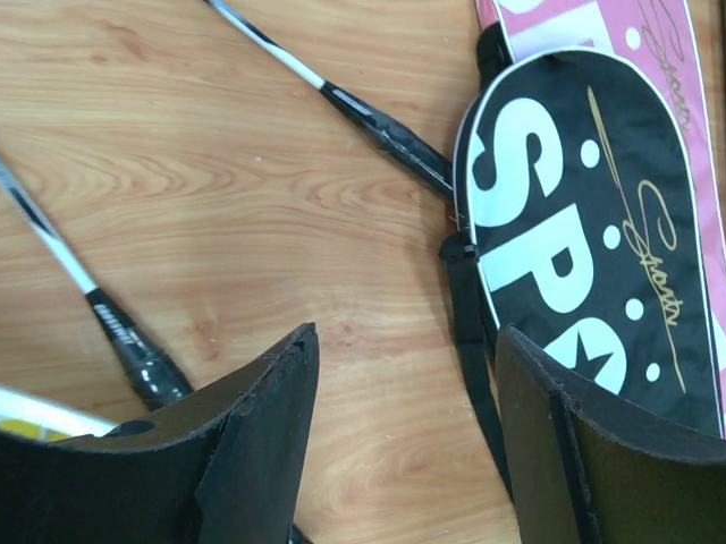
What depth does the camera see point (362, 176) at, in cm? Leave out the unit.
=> 35.4
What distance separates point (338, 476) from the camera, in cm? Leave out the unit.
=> 33.7
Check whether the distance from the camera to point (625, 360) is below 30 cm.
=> No
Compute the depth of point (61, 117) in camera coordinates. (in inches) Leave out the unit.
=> 11.5
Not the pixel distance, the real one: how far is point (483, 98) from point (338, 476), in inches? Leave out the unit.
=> 11.2
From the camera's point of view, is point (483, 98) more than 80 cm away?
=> No
